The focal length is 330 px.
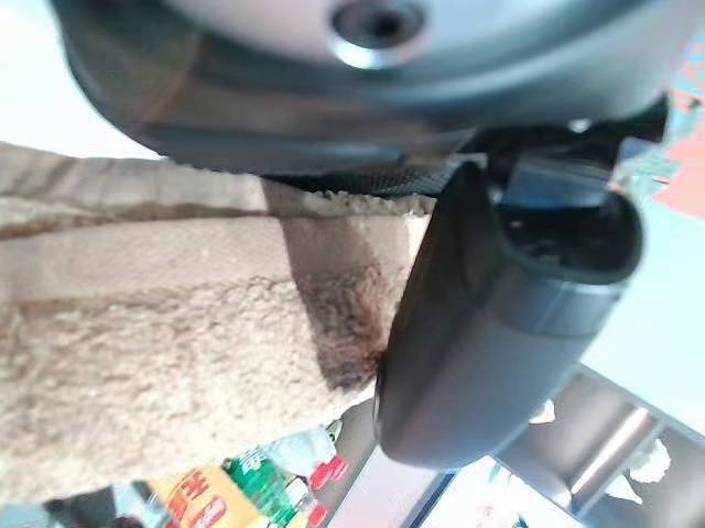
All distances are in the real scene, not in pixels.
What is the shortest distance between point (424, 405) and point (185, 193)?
0.233 ft

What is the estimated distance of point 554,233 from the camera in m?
0.058

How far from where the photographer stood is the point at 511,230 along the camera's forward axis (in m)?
0.059

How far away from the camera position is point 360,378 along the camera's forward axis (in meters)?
0.085

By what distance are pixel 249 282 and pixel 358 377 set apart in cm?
3.6

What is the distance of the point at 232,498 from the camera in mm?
405

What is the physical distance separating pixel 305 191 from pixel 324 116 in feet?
0.085

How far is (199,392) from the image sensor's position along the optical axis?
7.8 cm

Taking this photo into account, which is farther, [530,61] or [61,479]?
[61,479]

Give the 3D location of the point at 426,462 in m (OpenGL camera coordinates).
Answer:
(0.014, -0.045, -0.081)

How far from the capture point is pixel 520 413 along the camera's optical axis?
6.9 cm

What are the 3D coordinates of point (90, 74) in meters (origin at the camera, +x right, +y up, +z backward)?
(-0.042, 0.031, -0.051)

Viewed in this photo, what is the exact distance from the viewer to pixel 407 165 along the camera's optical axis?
6.9 cm

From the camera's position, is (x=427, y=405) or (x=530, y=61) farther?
(x=427, y=405)

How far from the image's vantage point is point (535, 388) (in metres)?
0.064
